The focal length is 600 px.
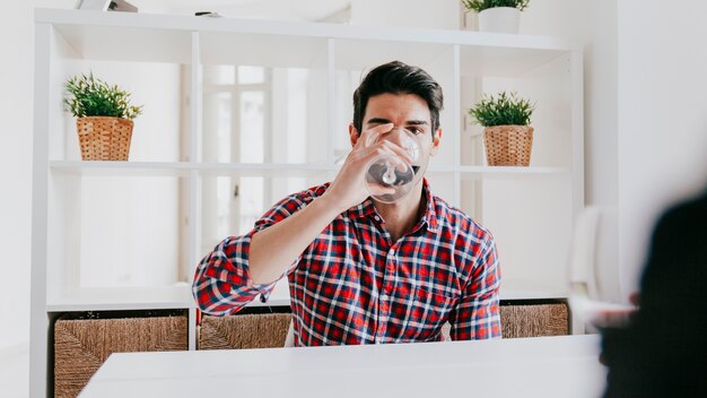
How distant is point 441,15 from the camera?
11.2 feet

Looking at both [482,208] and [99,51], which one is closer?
[99,51]

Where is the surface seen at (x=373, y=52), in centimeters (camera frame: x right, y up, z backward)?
(6, 47, -193)

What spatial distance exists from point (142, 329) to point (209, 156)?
4.85 metres

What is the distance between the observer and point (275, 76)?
248 inches

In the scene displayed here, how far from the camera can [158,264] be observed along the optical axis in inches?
228

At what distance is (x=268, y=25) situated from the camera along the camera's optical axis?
1737 mm

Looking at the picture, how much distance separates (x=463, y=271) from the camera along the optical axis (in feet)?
4.17

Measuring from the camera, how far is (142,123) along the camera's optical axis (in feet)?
17.5

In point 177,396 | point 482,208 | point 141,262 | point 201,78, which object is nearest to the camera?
point 177,396

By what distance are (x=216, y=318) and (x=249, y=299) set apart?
59 cm

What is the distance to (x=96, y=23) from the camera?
1.65 metres

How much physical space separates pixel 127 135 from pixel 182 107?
508 centimetres

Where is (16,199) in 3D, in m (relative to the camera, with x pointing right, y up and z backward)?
(-1.76, 0.00, -3.13)

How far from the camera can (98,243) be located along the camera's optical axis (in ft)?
14.8

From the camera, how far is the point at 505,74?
2.21m

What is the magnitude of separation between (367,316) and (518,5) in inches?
51.6

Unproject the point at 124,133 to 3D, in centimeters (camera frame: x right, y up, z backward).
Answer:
(-67, 19, -175)

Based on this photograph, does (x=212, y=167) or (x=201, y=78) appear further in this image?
(x=201, y=78)

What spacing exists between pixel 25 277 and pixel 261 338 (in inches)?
82.2

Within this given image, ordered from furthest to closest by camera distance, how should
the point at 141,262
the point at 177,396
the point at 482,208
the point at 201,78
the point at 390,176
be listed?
the point at 201,78 → the point at 141,262 → the point at 482,208 → the point at 390,176 → the point at 177,396

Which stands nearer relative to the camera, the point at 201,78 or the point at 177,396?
the point at 177,396

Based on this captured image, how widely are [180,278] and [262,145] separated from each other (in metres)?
1.75
